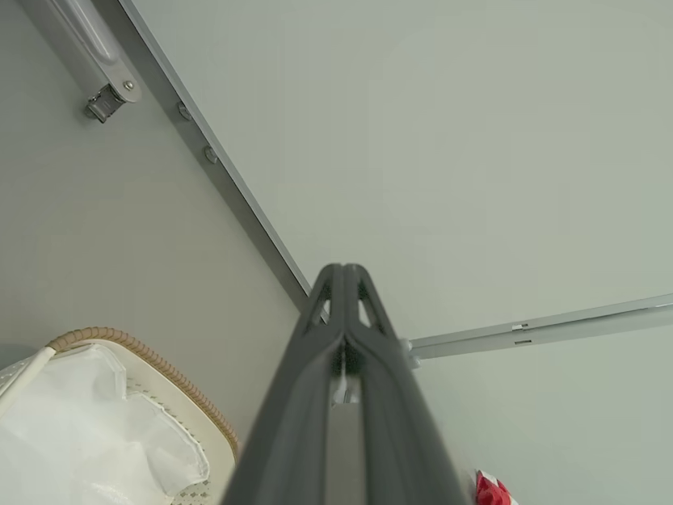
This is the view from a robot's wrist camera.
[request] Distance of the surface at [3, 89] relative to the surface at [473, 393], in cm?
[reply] They're about 114.4cm apart.
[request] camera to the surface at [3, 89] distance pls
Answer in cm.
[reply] About 53.1cm.
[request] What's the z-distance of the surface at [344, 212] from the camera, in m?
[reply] Roughly 0.812m.
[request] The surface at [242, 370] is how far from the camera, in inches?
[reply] Roughly 30.7in from the viewpoint.
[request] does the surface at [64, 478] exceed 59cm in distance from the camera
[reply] no
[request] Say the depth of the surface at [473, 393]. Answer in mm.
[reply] The depth is 1031mm.
